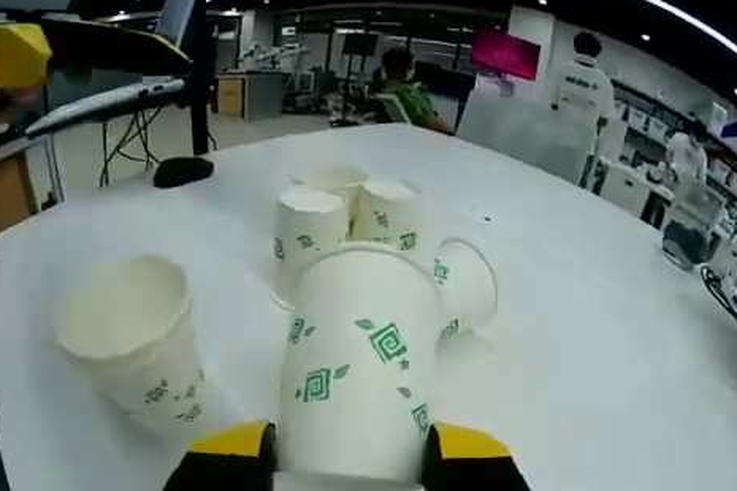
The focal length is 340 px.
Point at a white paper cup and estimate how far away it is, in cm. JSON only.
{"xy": [463, 273], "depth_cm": 22.3}
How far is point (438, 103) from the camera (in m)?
4.123
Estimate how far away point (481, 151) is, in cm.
93.0
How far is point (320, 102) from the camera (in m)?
4.718
